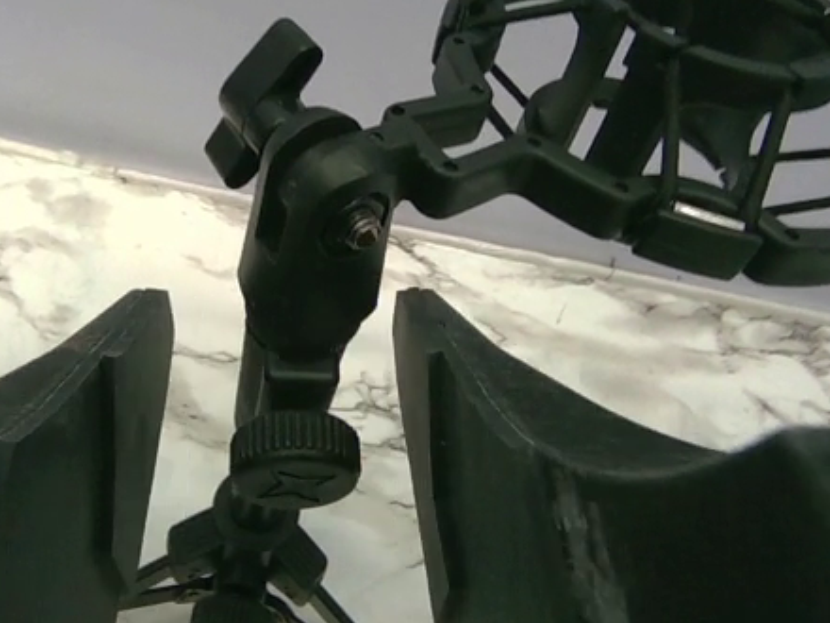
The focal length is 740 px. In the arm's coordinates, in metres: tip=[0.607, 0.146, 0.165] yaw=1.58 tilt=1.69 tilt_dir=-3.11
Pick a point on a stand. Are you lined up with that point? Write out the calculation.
Stand: at (308, 227)
Going straight down, the gripper lands at: (282, 309)
Gap right in the picture ≈ -0.001 m
Gap up in the picture ≈ -0.020 m (measured in the arm's xy plane; from this camera angle, the point appears above the landing spot)
Picture right, in the arm's axes = (cos(yaw), sin(yaw)) = (cos(1.58), sin(1.58)) = (-0.009, 1.000)
Picture up, in the arm's axes = (-sin(yaw), cos(yaw)) = (-1.000, -0.009)
Move = gap right × picture right + gap up × picture up = -0.001 × (-0.009, 1.000) + (-0.020) × (-1.000, -0.009) = (0.020, -0.001) m
Target = tip + move = (0.607, 0.146) + (0.020, -0.001) = (0.627, 0.145) m
Length of the move = √(0.020² + (-0.001)²) = 0.02002 m
Lined up (within 0.02 m)? 0.02002 ≥ 0.02, so no
